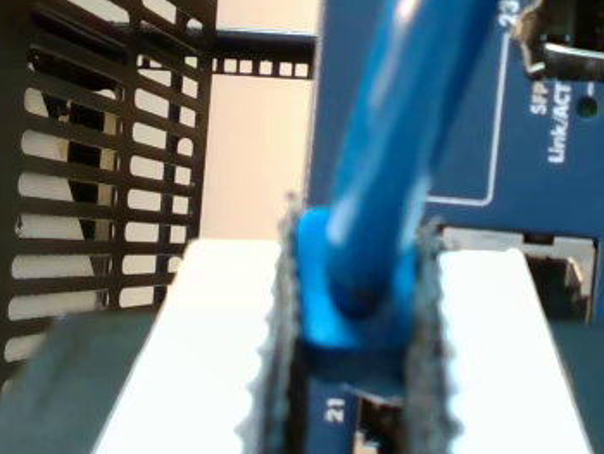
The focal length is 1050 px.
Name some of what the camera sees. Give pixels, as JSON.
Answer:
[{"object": "cable", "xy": [415, 61]}]

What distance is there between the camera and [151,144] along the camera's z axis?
50.6 centimetres

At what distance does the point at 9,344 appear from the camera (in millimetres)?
385

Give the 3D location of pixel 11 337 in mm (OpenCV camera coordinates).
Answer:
(-104, 40, 386)

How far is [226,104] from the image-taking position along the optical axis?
3.378 ft

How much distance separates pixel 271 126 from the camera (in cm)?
102.5

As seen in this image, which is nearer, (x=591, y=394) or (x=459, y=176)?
(x=591, y=394)

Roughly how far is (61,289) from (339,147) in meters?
0.314

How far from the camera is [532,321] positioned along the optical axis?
9.1cm

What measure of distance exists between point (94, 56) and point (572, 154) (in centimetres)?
33.4

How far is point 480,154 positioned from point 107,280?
1.179 feet

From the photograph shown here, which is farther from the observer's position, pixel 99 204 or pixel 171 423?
pixel 99 204

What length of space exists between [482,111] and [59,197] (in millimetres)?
313

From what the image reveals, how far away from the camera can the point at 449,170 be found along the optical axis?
12.3cm

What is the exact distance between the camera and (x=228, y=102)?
102.9 cm

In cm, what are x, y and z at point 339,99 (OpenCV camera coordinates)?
(0.4, -1.5, 12.6)

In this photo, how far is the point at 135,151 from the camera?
484 mm
